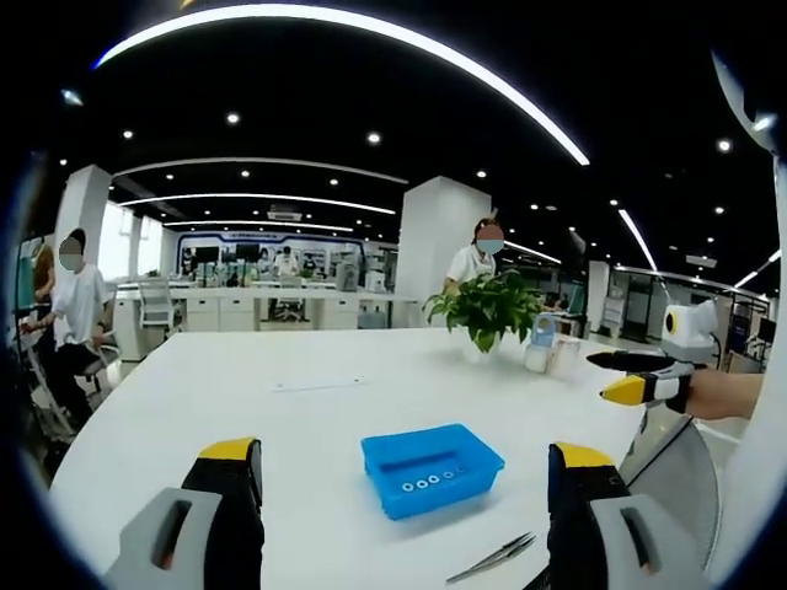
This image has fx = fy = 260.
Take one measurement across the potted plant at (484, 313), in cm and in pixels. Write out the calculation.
Actual size: about 21.7 cm
Opposite edges: (471, 280), (496, 341)
Apparent size = sqrt((496 - 471)^2 + (341 - 280)^2) = 66 px
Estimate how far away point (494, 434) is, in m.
0.45
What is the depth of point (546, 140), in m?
2.01
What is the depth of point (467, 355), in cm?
91.5
